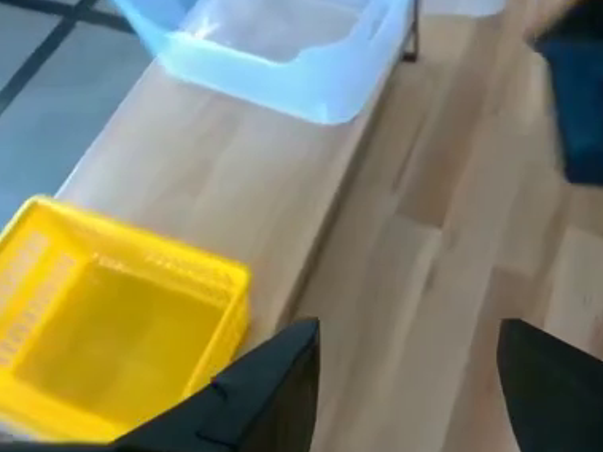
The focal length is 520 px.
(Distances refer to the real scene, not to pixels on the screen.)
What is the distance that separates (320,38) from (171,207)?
0.19 m

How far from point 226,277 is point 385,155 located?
19.0cm

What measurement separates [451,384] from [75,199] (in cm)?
30.1

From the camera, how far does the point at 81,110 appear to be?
1.74 metres

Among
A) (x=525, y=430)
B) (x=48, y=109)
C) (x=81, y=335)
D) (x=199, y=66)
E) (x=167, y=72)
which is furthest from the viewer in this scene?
(x=48, y=109)

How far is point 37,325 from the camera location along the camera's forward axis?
13.95 inches

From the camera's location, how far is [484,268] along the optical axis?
36.0 cm

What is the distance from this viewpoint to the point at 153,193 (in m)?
0.39

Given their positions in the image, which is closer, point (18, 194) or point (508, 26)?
point (508, 26)

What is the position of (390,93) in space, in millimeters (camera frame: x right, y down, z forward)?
(80, -118, 460)

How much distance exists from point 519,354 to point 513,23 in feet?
1.55

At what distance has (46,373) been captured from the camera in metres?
0.34

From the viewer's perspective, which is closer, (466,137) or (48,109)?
(466,137)

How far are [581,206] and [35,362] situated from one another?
39.5 centimetres

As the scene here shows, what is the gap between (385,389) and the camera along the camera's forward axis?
0.33 meters

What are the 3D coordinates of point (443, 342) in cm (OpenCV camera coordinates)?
(9.7, 8.0, 34.0)

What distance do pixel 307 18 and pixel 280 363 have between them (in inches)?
16.96

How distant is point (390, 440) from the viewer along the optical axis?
1.037 feet

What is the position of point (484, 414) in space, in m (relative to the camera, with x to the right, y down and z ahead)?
(0.117, 0.121, 0.311)

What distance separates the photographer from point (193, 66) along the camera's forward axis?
1.354ft

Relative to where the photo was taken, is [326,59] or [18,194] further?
[18,194]

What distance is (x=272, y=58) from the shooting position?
44.3 centimetres

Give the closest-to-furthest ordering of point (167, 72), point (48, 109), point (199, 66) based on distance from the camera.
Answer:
point (199, 66) < point (167, 72) < point (48, 109)
